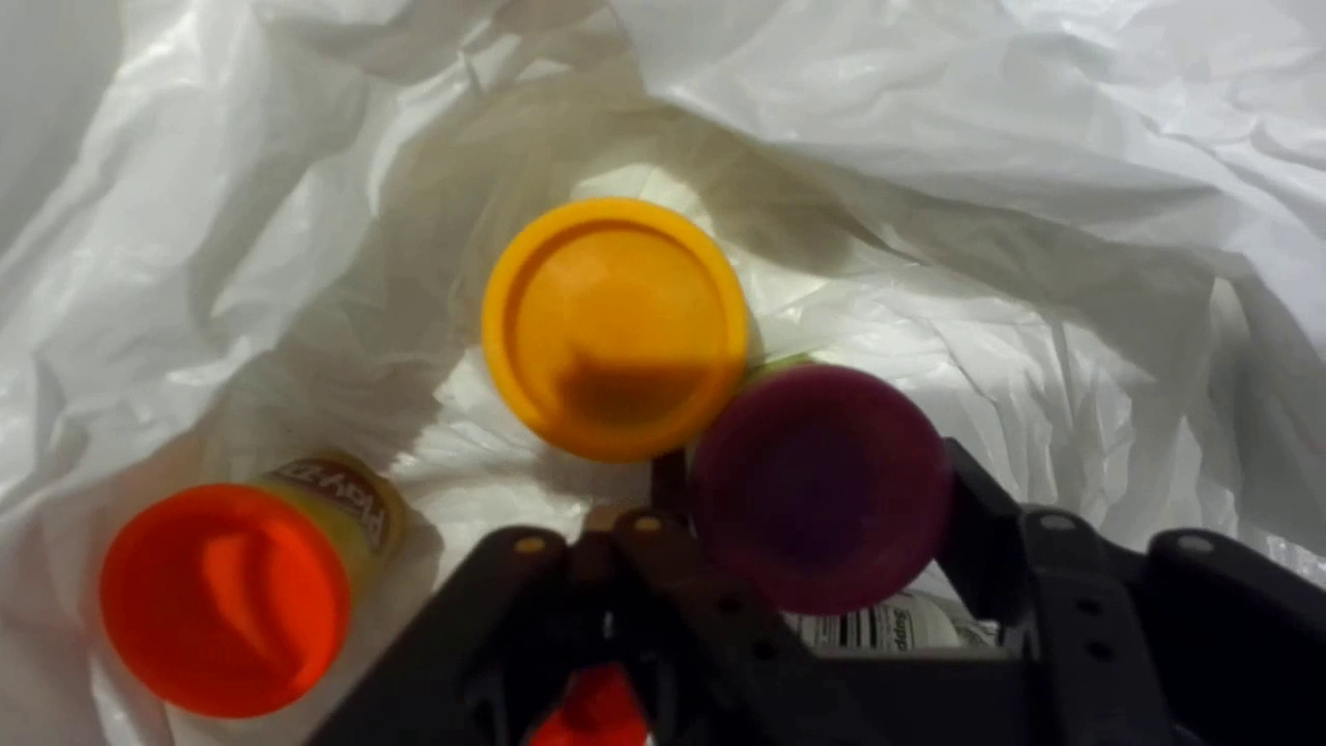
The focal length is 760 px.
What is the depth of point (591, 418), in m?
0.147
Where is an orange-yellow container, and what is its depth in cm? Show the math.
Position in the image: (617, 330)
Edges: (511, 242), (717, 414)
Apparent span = sqrt((717 - 511)^2 + (414 - 242)^2) = 268 px
Actual span: about 5.0 cm
Depth = focal length * actual span / apparent span = 760 * 5.0 / 268 = 14.2 cm
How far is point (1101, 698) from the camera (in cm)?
7.8
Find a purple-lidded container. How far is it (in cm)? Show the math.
Position in the image: (823, 496)
Edges: (719, 417), (928, 562)
Apparent span = sqrt((928 - 719)^2 + (562 - 417)^2) = 254 px
Actual span: about 4.9 cm
Depth = focal length * actual span / apparent span = 760 * 4.9 / 254 = 14.7 cm
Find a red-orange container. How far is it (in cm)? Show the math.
Position in the image: (227, 602)
Edges: (140, 512), (347, 630)
Apparent span = sqrt((347 - 140)^2 + (630 - 512)^2) = 238 px
Actual span: about 4.7 cm
Depth = focal length * actual span / apparent span = 760 * 4.7 / 238 = 15.0 cm
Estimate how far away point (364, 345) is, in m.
0.197
